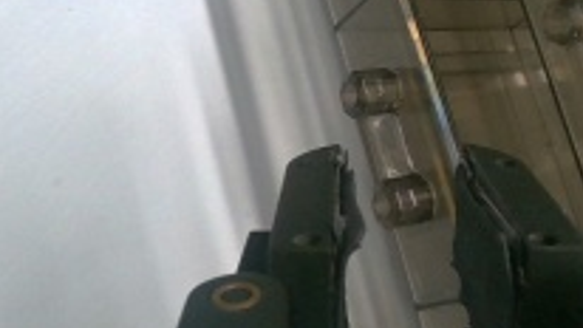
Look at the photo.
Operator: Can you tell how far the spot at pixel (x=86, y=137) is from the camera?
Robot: 6.4 in
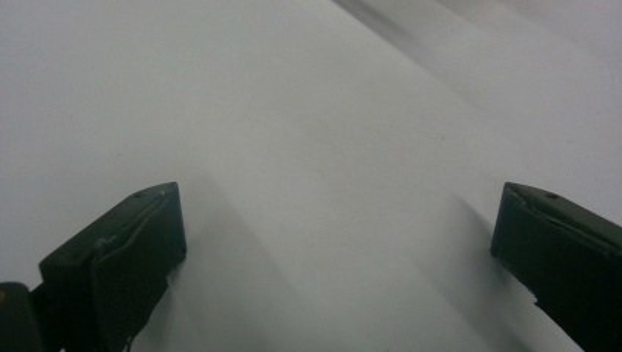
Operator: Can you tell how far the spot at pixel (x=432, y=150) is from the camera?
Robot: 4.5 in
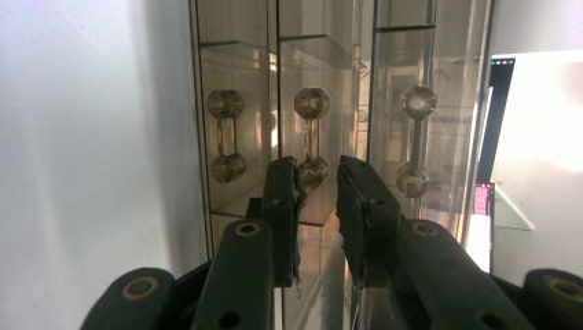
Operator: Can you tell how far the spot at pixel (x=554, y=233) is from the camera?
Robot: 92.0 in
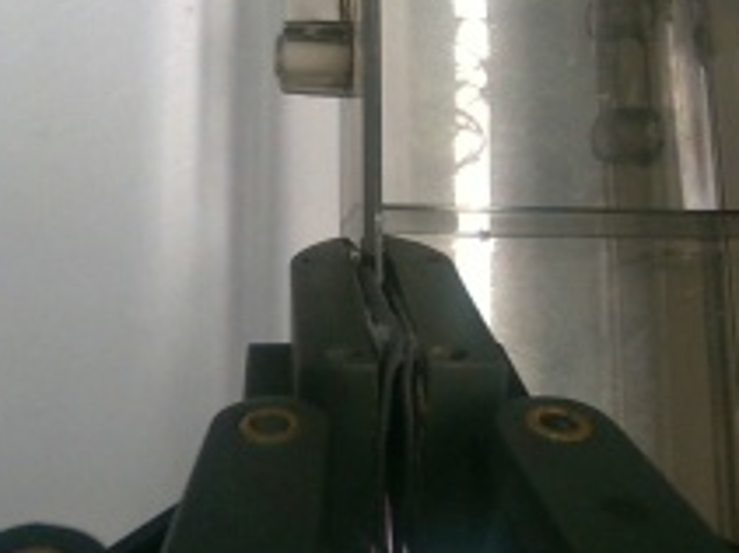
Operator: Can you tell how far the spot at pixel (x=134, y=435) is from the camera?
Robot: 5.7 in
